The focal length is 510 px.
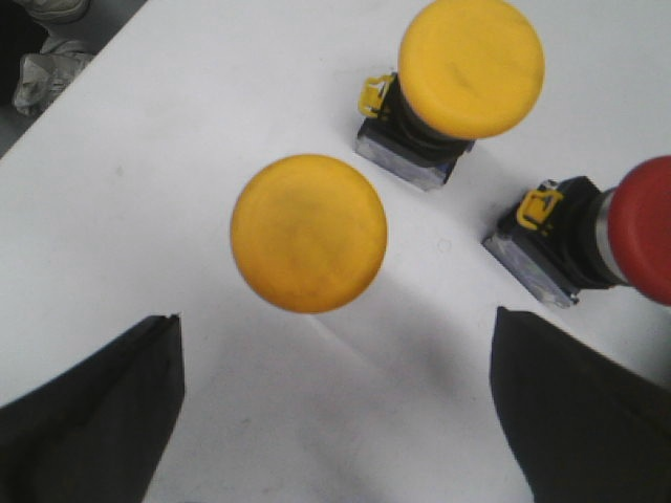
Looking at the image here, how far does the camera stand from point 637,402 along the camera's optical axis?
74 millimetres

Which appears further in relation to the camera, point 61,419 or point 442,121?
point 442,121

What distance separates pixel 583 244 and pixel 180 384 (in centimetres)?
11.6

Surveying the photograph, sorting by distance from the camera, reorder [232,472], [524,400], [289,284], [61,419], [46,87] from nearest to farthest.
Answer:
[61,419] → [524,400] → [289,284] → [232,472] → [46,87]

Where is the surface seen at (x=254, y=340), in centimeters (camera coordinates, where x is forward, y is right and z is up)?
(19.0, -3.0, -4.1)

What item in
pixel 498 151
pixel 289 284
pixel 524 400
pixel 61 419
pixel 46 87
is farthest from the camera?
pixel 46 87

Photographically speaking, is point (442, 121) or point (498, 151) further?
point (498, 151)

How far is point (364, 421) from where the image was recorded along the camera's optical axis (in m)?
0.191

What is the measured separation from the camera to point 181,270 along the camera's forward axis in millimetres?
191

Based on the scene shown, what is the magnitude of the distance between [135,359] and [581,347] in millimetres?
78

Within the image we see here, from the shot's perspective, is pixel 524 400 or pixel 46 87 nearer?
pixel 524 400

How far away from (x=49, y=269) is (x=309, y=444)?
0.113 meters

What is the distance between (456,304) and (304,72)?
0.109m

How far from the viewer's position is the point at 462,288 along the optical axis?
201mm

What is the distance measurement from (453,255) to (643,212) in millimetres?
80

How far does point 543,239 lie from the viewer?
0.168 m

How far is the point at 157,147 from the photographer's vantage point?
0.195 m

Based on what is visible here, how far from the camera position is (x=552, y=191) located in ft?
0.560

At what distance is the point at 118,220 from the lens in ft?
0.625

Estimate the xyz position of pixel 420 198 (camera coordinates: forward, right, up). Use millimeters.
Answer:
(204, 34, 12)

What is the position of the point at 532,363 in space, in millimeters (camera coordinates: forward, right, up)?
(98, 37, -26)

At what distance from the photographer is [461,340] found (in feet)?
0.651

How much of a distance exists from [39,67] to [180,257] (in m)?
0.712
